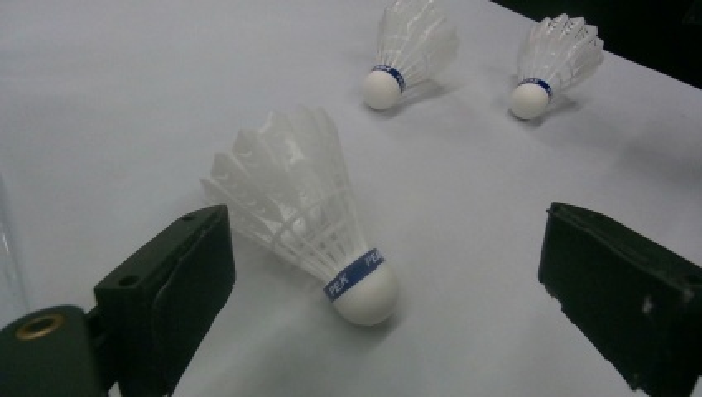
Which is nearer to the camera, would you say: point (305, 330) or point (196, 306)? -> point (196, 306)
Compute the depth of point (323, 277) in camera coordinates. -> approx. 134mm
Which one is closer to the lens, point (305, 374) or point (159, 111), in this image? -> point (305, 374)
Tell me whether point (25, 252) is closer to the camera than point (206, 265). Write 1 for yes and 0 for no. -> 0
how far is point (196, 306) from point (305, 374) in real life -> approx. 63mm
